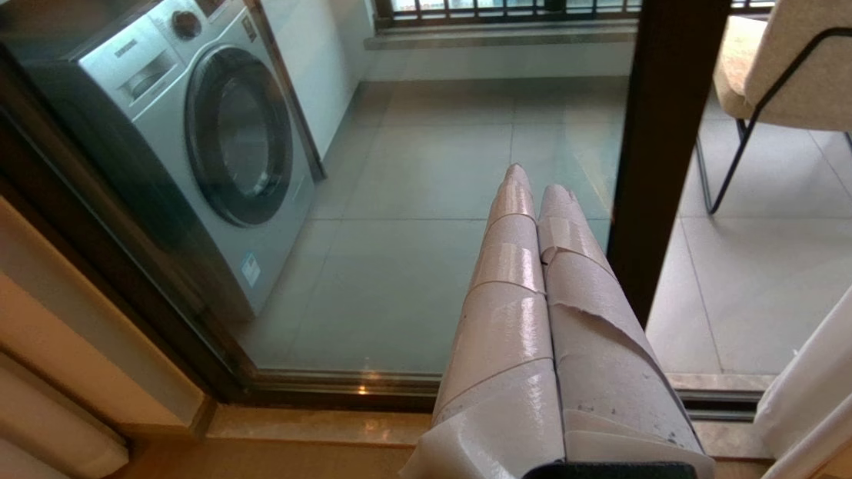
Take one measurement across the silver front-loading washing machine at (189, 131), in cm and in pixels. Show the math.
Actual size ≈ 48.4 cm
Edges: (125, 18), (275, 279)
Size in pixels = sqrt((275 - 125)^2 + (279 - 18)^2) = 301 px
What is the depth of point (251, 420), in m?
1.242
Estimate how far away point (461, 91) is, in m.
0.613
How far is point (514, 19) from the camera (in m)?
0.537
